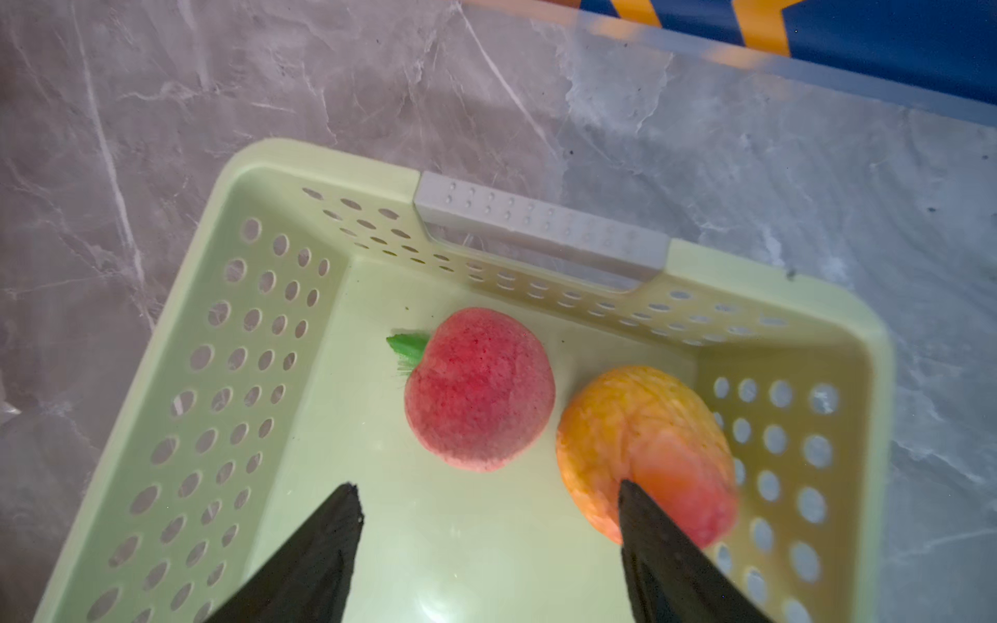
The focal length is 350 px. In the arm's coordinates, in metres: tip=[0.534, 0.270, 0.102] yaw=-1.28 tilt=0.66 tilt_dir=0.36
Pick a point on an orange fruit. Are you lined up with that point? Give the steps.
Orange fruit: at (636, 432)
Where the gripper would land if it went straight down: (494, 473)
Error right in the picture ≈ 0.049 m
Error up in the picture ≈ 0.016 m
Picture right, in the arm's axes = (cos(yaw), sin(yaw)) = (cos(-1.28), sin(-1.28)) = (0.287, -0.958)
Picture up, in the arm's axes = (-sin(yaw), cos(yaw)) = (0.958, 0.287)
Move = error right · picture right + error up · picture up = 0.049 · (0.287, -0.958) + 0.016 · (0.958, 0.287) = (0.029, -0.042) m
Goal = tip + move = (0.534, 0.270) + (0.029, -0.042) = (0.563, 0.228) m
Length of the move = √(0.029² + (-0.042)²) = 0.051 m
Lined up (within 0.02 m)? 0.051 ≥ 0.02, so no
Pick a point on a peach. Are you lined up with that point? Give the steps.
Peach: at (480, 388)
Where the gripper would land if it went straight down: (494, 473)
Error right in the picture ≈ -0.005 m
Error up in the picture ≈ 0.029 m
Picture right, in the arm's axes = (cos(yaw), sin(yaw)) = (cos(-1.28), sin(-1.28)) = (0.287, -0.958)
Picture up, in the arm's axes = (-sin(yaw), cos(yaw)) = (0.958, 0.287)
Move = error right · picture right + error up · picture up = -0.005 · (0.287, -0.958) + 0.029 · (0.958, 0.287) = (0.026, 0.013) m
Goal = tip + move = (0.534, 0.270) + (0.026, 0.013) = (0.560, 0.283) m
Length of the move = √(0.026² + 0.013²) = 0.029 m
Lined up (within 0.02 m)? 0.029 ≥ 0.02, so no
